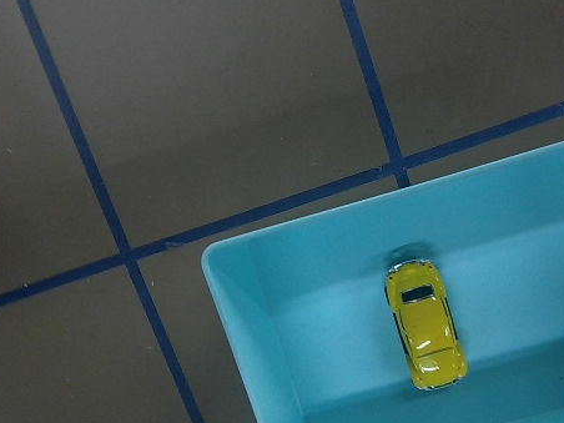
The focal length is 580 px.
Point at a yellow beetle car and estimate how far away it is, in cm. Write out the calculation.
Location: (413, 285)
Edge pixels: (406, 261), (445, 386)
Size in pixels = sqrt((445 - 406)**2 + (386 - 261)**2) = 131 px
Real size ~ 10.9 cm
Distance = focal length * real size / size in pixels = 580 * 10.9 / 131 = 48.3 cm
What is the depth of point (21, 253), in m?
0.495
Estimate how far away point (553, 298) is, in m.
0.484
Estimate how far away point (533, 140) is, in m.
0.464
